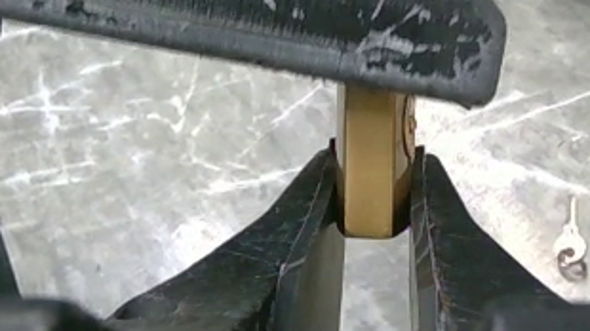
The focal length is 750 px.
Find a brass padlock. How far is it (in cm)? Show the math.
Location: (375, 158)
Opposite edges: (338, 160), (410, 165)
Apparent size = √((410 − 338)² + (165 − 160)²) = 72 px
Actual size ≈ 1.2 cm
Distance from the camera = focal length × actual size / apparent size = 750 × 1.2 / 72 = 12.5 cm
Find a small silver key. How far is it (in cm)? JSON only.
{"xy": [571, 240], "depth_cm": 37.3}
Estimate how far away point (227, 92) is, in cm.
44.6
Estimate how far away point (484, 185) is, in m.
0.394
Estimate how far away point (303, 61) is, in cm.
9.3
